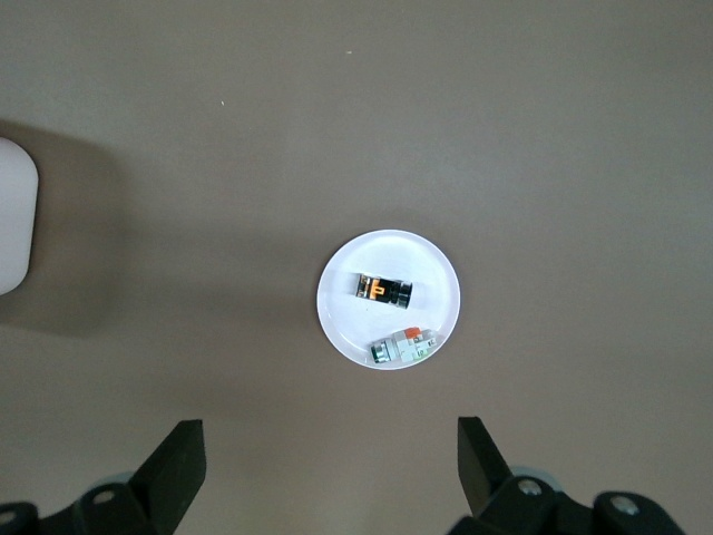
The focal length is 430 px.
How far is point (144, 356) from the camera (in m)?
0.578
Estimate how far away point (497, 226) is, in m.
0.559
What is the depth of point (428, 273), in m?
0.563
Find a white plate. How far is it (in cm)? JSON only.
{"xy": [397, 255], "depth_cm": 55.9}
